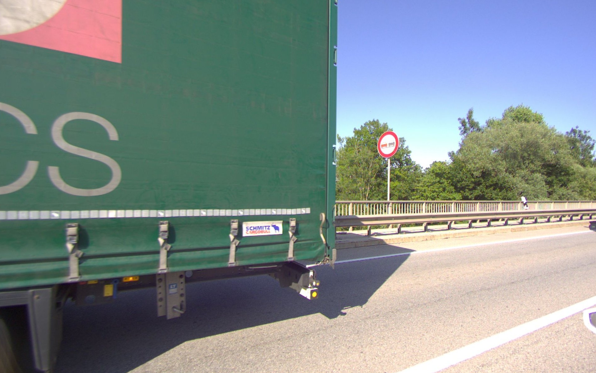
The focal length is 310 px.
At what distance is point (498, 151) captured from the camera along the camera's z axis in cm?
4099

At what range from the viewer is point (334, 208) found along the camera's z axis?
3.23 m

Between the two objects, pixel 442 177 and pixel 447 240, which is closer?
pixel 447 240

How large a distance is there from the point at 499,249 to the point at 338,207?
7.07 meters

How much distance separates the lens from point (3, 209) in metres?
1.88

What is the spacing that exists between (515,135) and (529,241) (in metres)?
34.1

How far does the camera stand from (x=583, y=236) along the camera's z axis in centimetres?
1075

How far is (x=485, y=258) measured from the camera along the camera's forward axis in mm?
6874

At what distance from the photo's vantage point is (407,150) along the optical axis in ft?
214

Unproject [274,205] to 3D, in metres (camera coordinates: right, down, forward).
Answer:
(-0.21, 0.17, 2.84)

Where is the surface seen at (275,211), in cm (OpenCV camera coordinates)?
(-21, 23, 287)

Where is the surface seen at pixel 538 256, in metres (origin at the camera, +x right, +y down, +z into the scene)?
(5.61, 1.56, 7.16)

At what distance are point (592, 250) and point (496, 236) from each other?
8.59 ft

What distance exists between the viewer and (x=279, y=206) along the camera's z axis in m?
2.88

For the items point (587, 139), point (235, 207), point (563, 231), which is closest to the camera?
point (235, 207)

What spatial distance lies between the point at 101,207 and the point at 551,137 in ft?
158

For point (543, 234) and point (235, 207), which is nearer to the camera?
point (235, 207)

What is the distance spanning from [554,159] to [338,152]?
4601 cm

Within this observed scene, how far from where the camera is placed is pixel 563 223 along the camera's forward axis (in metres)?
15.0

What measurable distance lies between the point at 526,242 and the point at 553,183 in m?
37.8

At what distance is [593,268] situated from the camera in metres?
6.15

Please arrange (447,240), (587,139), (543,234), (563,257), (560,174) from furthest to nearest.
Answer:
(587,139) > (560,174) > (543,234) > (447,240) > (563,257)

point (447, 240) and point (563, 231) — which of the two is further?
point (563, 231)
